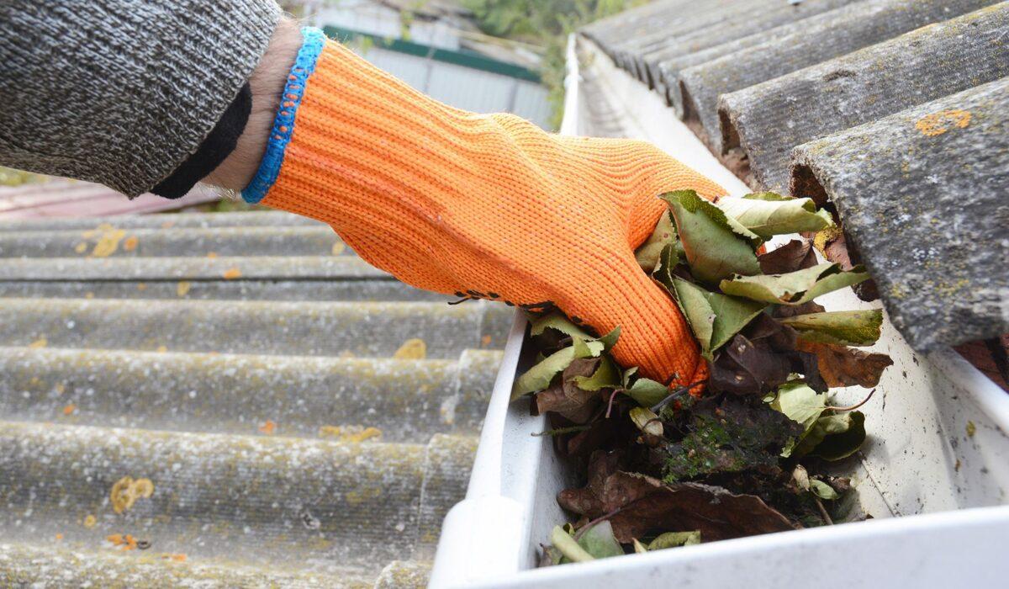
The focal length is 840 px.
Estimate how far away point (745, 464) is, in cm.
30.5
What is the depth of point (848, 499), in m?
0.321
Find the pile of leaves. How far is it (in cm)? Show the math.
Pixel: (725, 416)
Opposite edges: (579, 560), (833, 225)
Span in pixels = √((833 − 579)² + (560 − 225)²) = 420 px
True span ≈ 16.1 cm
Distance from the camera = focal length × true span / span in pixels = 840 × 16.1 / 420 = 32.2 cm
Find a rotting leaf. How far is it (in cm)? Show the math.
Pixel: (672, 507)
Opposite edges: (559, 495), (793, 525)
Span in pixels = √((793 − 559)² + (525 − 495)²) = 236 px
True span ≈ 8.5 cm
Distance from the camera = focal length × true span / span in pixels = 840 × 8.5 / 236 = 30.3 cm
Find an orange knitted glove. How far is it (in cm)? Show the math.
Pixel: (481, 203)
Opposite edges: (279, 114), (703, 365)
Span in pixels = √((703 − 279)² + (365 − 114)²) = 493 px
True span ≈ 21.4 cm
Distance from the camera = focal length × true span / span in pixels = 840 × 21.4 / 493 = 36.5 cm
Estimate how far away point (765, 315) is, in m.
0.324
